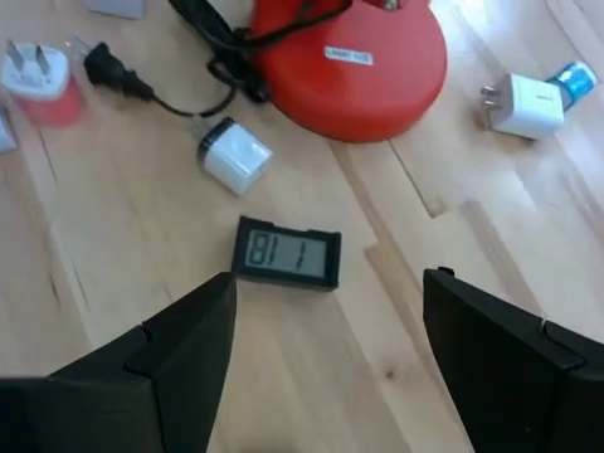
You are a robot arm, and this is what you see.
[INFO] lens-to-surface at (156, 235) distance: 9.6 in
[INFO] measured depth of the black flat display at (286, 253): 9.7 in
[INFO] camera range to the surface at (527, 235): 12.2 in
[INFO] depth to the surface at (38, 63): 8.6 in
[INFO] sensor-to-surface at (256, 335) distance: 9.5 in
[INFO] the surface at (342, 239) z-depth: 10.7 in
